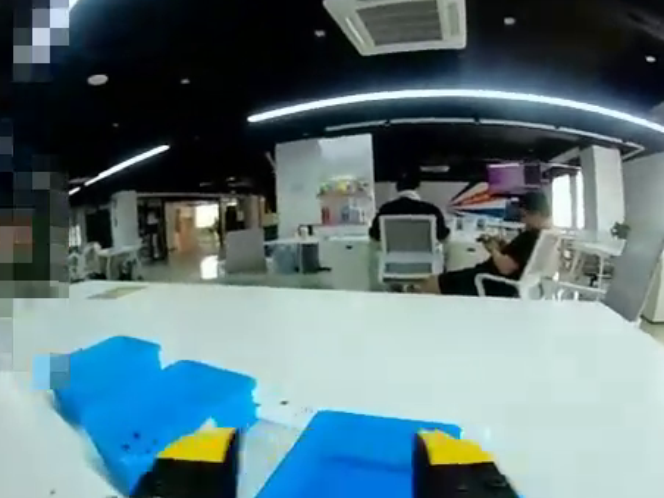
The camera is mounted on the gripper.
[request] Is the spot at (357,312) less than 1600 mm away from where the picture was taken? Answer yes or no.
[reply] Yes.
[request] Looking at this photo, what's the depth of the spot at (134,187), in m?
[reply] Approx. 4.526 m.
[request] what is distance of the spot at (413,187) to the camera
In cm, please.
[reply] Approx. 252.6 cm.
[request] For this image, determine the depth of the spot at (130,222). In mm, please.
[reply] Approx. 4493 mm.
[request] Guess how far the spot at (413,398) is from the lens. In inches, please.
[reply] Approx. 13.4 in.
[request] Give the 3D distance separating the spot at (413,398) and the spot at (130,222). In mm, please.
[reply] Approx. 5484 mm.
